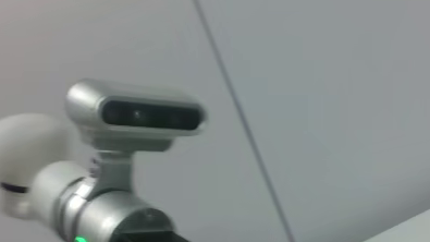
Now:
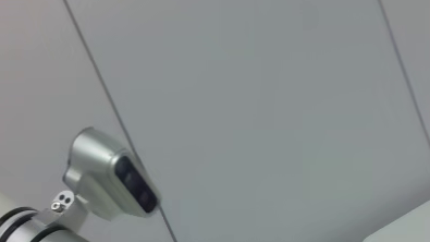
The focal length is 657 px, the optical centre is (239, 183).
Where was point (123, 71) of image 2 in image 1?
[223, 16]
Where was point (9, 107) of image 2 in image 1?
[114, 52]
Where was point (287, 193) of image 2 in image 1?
[384, 142]
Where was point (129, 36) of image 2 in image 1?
out of view
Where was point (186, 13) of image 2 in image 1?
out of view
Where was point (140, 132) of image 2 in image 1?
[239, 78]
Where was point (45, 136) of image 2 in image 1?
[147, 81]
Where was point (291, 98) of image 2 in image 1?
[393, 44]
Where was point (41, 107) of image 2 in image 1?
[145, 52]
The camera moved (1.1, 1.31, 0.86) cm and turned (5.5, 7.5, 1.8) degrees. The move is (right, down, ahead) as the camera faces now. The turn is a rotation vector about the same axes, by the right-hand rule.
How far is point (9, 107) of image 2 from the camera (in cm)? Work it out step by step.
Same point in image 1: (114, 52)
Lens distortion: small
Corrected for the turn = (114, 52) rotated by (-5.5, -7.5, -1.8) degrees = (21, 119)
Disparity in x = 21 - 9 = 12 px
Pixels from centre = 21 - 239 = -218 px
Depth = (focal length * move right - pixels from centre * move ahead) / disparity = (657 * 1.1 - (-218) * 0.86) / 12 = (722.7 - (-187.48)) / 12 = 910.18 / 12 = 75.8 cm
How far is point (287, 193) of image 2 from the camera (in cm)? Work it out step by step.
Same point in image 1: (384, 142)
Lens distortion: small
Corrected for the turn = (384, 142) rotated by (-5.5, -7.5, -1.8) degrees = (295, 202)
Disparity in y = 202 - 193 = 9 px, too small to triangulate
Estimated depth ≈ 87.6 cm
